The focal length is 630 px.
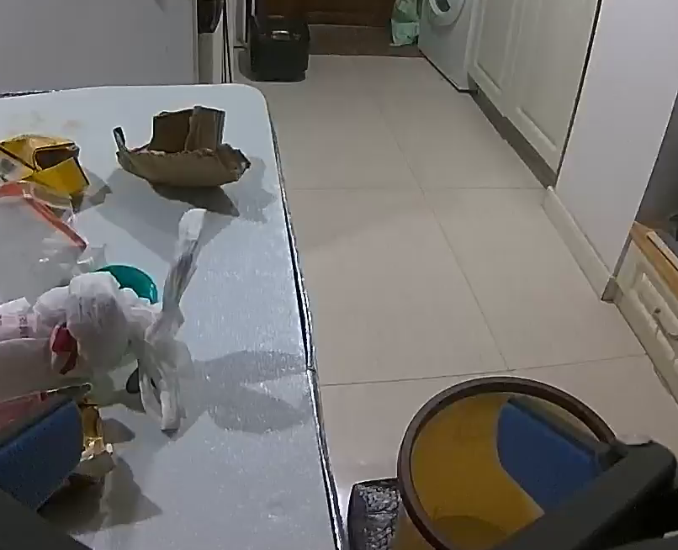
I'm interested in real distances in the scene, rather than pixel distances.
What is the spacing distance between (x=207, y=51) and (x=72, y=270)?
90.0 centimetres

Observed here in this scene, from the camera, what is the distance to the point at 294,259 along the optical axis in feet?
1.426

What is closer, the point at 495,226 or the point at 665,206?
the point at 665,206

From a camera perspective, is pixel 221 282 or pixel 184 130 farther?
pixel 184 130

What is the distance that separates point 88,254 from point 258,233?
0.408ft

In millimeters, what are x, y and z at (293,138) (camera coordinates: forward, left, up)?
(2189, 160, 484)

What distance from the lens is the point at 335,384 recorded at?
1324 mm

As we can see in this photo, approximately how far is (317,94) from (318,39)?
68.9cm

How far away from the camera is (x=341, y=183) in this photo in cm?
196.0

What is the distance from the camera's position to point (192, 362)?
0.350m

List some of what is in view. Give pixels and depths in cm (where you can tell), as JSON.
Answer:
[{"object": "bench", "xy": [223, 482], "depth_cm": 29.0}, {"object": "plastic bags", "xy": [91, 314], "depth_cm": 30.1}, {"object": "gold wrapper", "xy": [91, 442]}]

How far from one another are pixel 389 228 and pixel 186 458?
153.3 cm

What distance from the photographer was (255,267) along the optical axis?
0.424 meters

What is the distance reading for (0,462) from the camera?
0.093 meters

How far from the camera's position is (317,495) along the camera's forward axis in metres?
0.290

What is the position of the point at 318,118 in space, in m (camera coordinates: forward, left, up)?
(2.320, 0.074, 0.587)

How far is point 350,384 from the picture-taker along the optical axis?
1328mm

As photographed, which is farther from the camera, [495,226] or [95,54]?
[495,226]
